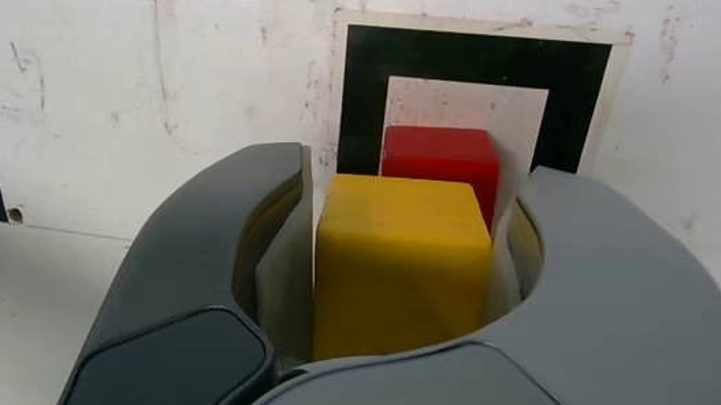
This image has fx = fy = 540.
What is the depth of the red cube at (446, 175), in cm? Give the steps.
Physical span: about 3.9 cm
Edge pixels: (380, 167), (497, 182)
Span in the image = sqrt((497 - 380)^2 + (182 - 167)^2) = 118 px
Depth = focal length * physical span / span in the image = 540 * 3.9 / 118 = 17.8 cm
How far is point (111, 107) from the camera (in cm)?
23.9
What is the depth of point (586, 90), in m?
0.200
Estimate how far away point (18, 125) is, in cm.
25.2
